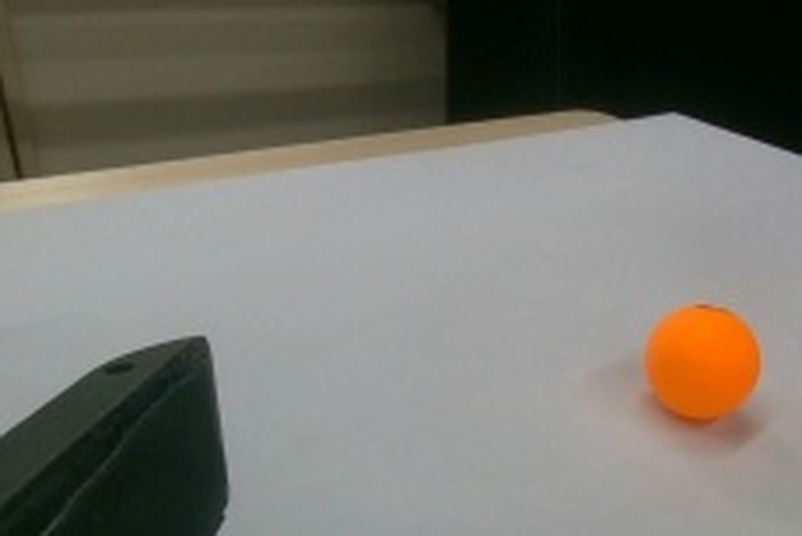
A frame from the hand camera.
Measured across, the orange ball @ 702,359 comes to 3.9 cm.
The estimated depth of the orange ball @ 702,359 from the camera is 25.3 cm.
